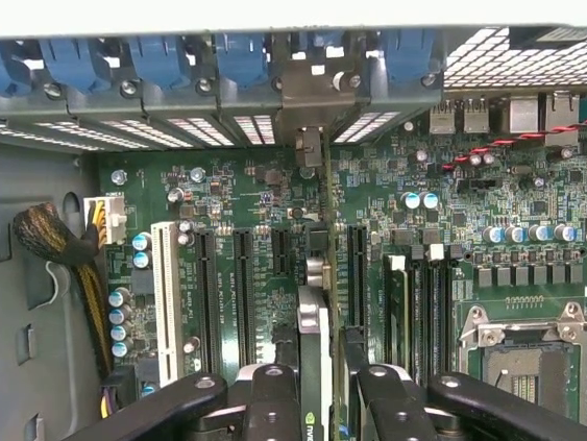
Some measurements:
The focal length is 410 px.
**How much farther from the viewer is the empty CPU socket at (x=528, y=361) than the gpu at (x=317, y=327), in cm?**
8.0 cm

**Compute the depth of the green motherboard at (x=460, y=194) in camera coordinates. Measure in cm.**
22.4 cm

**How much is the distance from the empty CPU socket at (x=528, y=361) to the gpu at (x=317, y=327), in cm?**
15.3 cm

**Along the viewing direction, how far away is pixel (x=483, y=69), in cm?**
15.5 cm

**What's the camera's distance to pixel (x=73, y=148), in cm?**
18.9 cm

